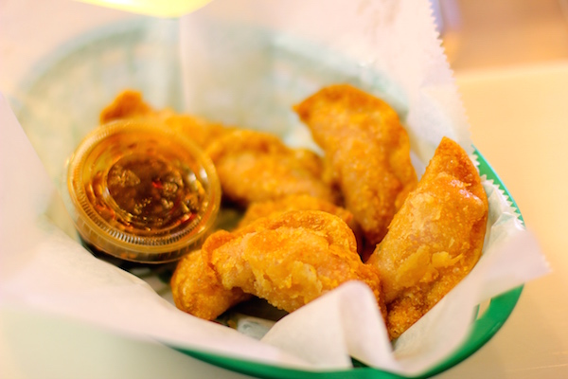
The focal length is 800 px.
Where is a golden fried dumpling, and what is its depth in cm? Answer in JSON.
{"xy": [432, 238], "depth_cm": 30.9}
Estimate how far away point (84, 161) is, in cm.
36.1
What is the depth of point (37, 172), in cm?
32.9
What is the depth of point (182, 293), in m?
0.326
